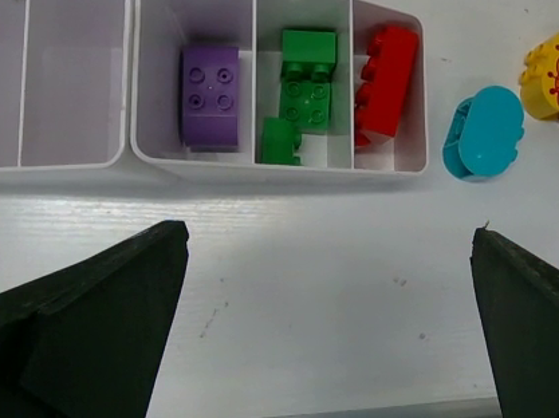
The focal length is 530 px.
How far into the scene is the red lego located at <393, 47>, counting from the camera? It's 303 millimetres away.
How far forward, along the gripper's axis, is the white plastic divided tray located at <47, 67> from the tips of the jaws? Looks like 110 millimetres.
Tell me how far into the scene the purple lego located at <208, 67> sits, measured from the camera. Estimated at 309 millimetres.
Is the red lego located at <393, 47> to your left, gripper-wise? Write 1 for yes and 0 for no. 0
how much to nudge the hand left or right for the purple lego located at <208, 67> Looks like 77 millimetres left.
